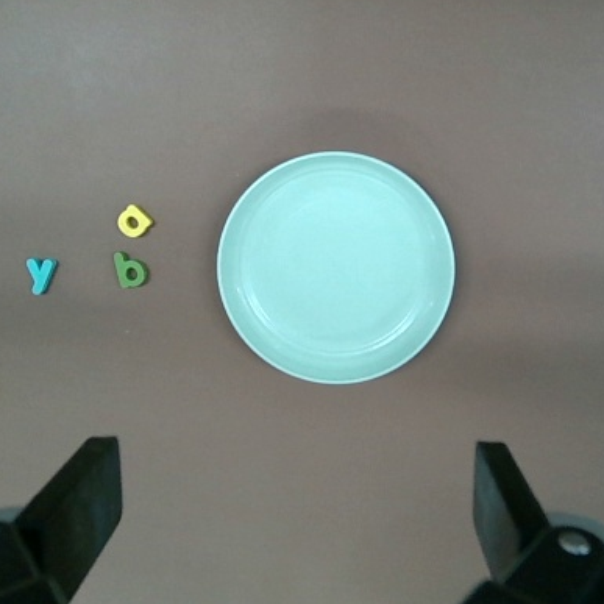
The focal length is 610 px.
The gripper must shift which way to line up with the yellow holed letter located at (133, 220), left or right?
left
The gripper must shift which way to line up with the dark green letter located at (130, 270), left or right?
left
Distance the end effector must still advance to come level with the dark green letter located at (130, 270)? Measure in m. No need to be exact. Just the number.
0.38
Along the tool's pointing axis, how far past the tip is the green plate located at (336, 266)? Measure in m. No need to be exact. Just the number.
0.36
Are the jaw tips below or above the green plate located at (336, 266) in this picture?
below
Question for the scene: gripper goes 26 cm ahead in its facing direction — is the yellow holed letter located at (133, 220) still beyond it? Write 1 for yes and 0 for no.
1
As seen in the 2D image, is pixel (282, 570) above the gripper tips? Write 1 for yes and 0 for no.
0
